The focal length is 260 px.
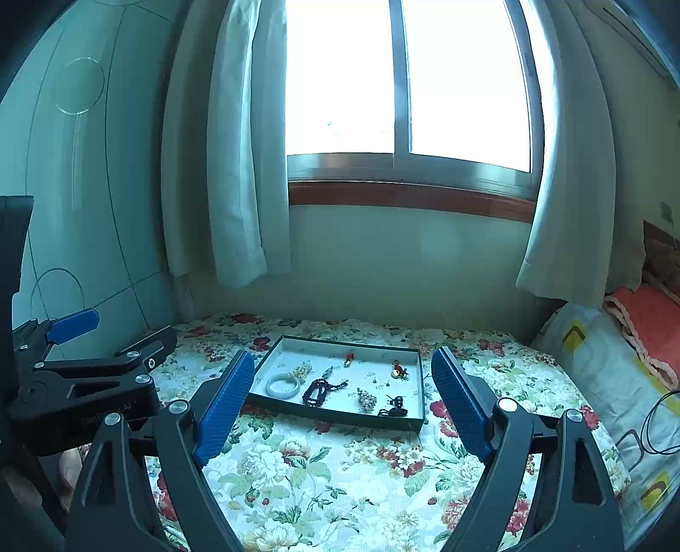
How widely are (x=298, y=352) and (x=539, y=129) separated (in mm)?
1090

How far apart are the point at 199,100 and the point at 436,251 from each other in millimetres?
873

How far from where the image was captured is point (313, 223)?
765mm

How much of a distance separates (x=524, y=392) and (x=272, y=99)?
0.951m

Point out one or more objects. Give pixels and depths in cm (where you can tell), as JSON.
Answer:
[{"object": "dark-rimmed tray", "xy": [340, 418], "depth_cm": 40.0}, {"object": "white bangle", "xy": [283, 384]}, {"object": "red charm", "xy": [349, 358], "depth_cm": 58.6}, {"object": "dark bead string", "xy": [318, 391]}]

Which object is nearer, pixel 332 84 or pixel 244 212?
pixel 244 212

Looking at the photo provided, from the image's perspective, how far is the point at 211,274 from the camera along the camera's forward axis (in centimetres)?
86.4

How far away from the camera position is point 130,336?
25.11 inches

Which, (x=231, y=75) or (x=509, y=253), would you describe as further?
(x=509, y=253)

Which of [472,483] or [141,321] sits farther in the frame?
[141,321]

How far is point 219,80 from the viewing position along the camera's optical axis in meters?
0.440

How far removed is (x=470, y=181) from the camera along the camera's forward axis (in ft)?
2.475

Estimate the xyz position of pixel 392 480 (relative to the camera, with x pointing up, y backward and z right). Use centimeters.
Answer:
(-28.5, -29.5, 7.2)

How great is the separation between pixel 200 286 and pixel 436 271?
2.757 feet

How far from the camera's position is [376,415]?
0.383 meters

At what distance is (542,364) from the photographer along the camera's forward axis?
0.502 metres

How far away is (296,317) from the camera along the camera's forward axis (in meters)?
0.870

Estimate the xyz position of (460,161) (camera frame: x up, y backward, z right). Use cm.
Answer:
(40.9, -73.6, 39.1)
